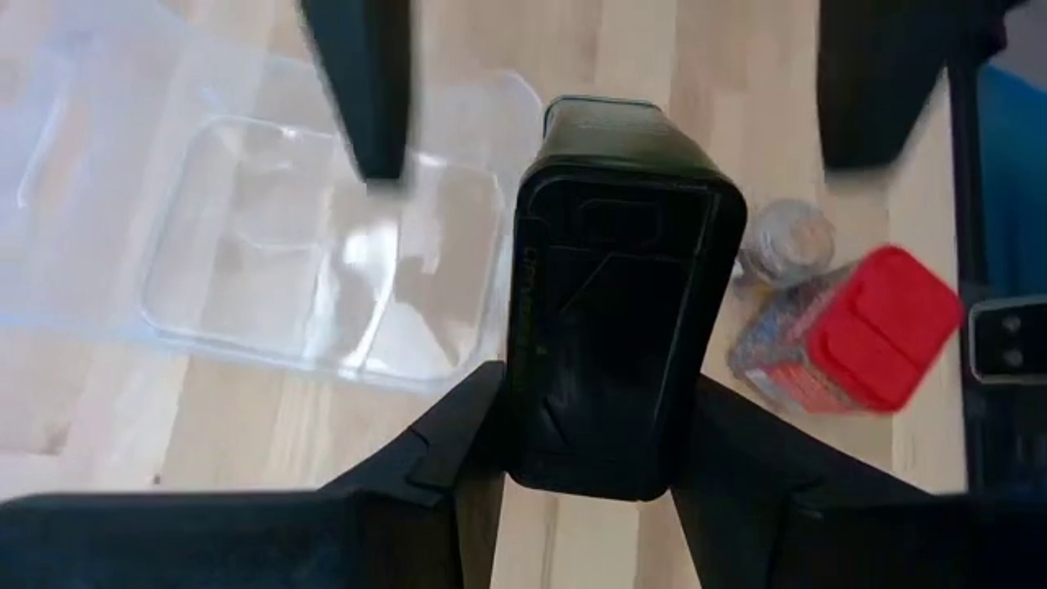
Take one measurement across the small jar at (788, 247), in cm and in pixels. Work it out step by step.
Real size ≈ 4.4 cm
Endpoints: (773, 288), (807, 202)
Size in pixels = √((807 - 773)² + (288 - 202)²) = 92 px
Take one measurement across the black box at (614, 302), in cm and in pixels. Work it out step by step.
Real size ≈ 3.1 cm
Endpoints: (512, 275), (711, 329)
Size in pixels = √((711 - 512)² + (329 - 275)²) = 206 px
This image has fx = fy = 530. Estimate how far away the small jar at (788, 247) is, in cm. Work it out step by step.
Distance = focal length · real size / size in pixels = 530 · 4.4 / 92 = 25.3 cm
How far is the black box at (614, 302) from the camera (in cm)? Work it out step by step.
Distance = focal length · real size / size in pixels = 530 · 3.1 / 206 = 8.0 cm
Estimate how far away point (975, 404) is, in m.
0.297
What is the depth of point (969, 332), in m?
0.301
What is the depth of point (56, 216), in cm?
26.9
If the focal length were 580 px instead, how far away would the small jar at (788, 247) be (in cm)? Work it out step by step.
Distance = focal length · real size / size in pixels = 580 · 4.4 / 92 = 27.7 cm
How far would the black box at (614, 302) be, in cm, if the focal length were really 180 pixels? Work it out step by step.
Distance = focal length · real size / size in pixels = 180 · 3.1 / 206 = 2.7 cm
